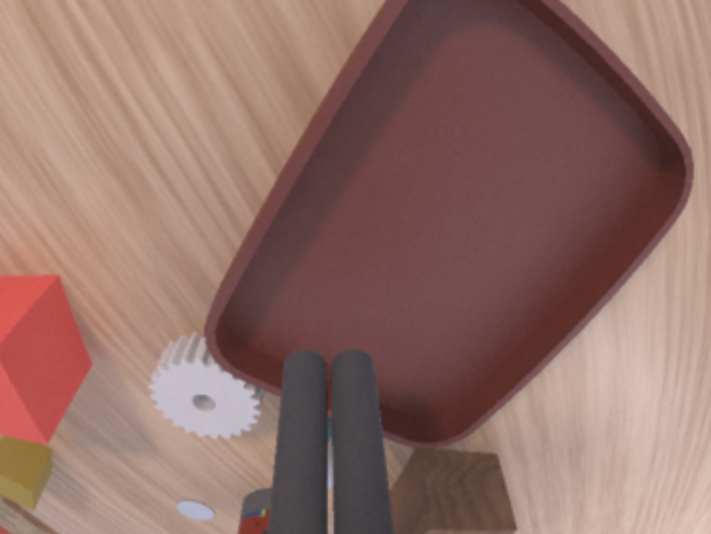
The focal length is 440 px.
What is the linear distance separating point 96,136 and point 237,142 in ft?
0.170

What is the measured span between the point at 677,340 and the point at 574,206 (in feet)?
0.372

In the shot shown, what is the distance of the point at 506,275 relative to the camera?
0.162 metres

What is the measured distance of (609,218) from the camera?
0.150 m

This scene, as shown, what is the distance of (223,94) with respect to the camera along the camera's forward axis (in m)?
0.129

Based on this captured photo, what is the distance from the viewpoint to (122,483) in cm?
23.6

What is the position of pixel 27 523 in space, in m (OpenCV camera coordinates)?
(-1.540, 1.208, 1.438)

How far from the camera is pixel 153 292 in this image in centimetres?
16.4

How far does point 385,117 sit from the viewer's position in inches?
5.19

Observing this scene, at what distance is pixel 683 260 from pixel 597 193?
0.219 feet

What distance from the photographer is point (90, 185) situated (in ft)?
0.460

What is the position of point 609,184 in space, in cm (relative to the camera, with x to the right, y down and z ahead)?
(9.3, -3.1, 14.4)

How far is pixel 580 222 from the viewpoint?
5.95 inches

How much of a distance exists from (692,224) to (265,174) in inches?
7.00
